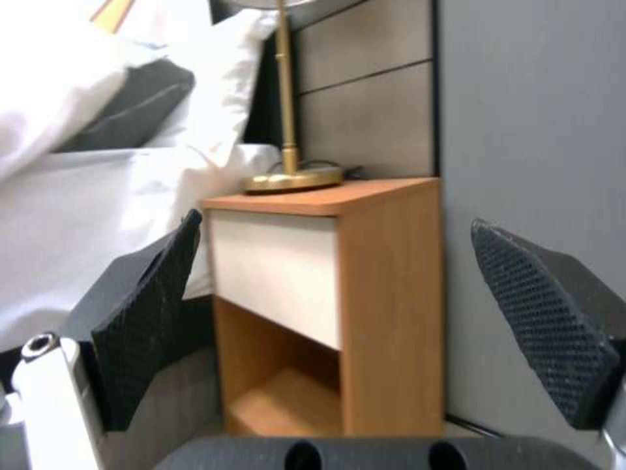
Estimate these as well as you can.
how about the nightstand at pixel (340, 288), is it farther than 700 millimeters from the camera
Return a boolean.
False
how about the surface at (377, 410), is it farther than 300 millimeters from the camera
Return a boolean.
True
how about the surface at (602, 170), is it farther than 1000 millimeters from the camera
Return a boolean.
False
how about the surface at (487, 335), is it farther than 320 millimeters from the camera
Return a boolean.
True
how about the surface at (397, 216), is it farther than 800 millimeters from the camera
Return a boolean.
False
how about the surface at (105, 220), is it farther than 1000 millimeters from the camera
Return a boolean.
False
